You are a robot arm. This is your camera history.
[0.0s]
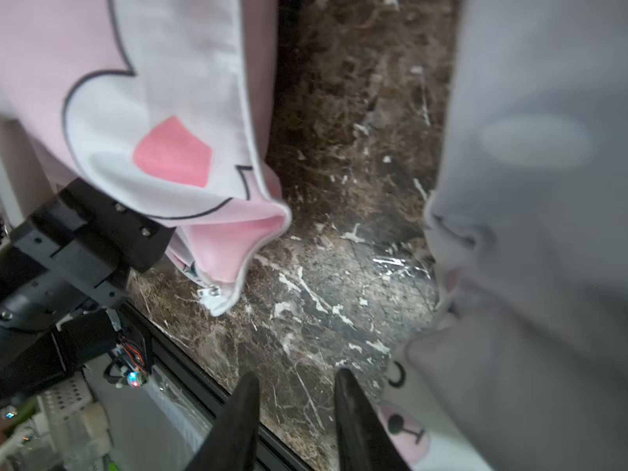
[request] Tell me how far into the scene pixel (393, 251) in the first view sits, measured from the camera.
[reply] 140 mm
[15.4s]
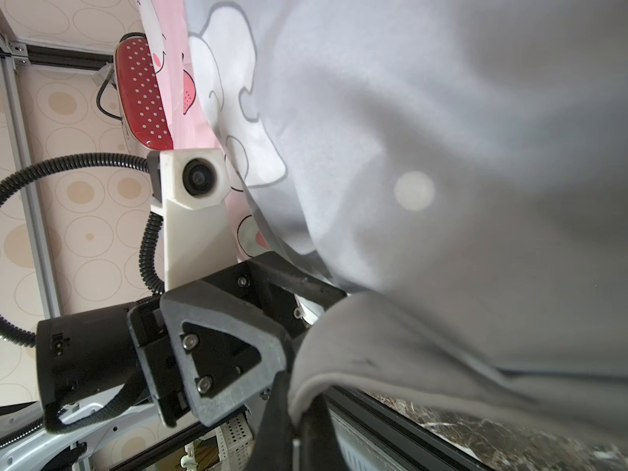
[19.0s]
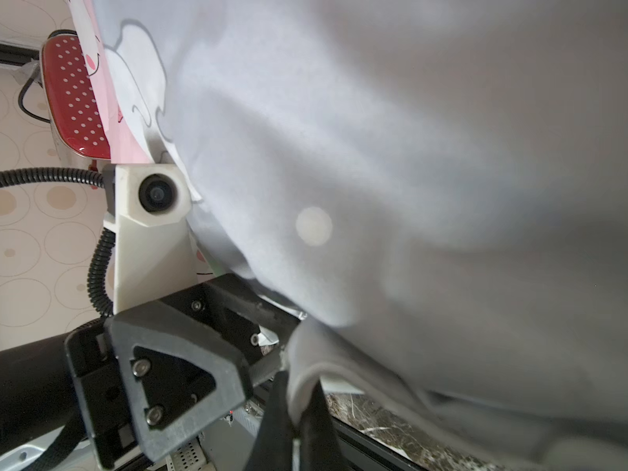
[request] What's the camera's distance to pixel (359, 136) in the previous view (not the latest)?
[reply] 86 mm
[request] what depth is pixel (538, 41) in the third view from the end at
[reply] 92 mm
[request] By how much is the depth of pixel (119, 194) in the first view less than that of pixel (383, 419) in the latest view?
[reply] 162 mm
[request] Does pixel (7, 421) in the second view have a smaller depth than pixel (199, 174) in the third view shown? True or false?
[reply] false
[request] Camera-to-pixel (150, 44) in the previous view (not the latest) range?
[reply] 436 mm
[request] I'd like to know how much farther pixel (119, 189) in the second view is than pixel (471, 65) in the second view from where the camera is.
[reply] 634 mm
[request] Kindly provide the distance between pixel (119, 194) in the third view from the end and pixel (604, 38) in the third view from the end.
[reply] 169 mm
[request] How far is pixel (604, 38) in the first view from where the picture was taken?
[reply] 85 mm
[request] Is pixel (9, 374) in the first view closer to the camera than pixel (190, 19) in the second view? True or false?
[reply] false
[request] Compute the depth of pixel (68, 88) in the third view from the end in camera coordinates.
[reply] 83 mm
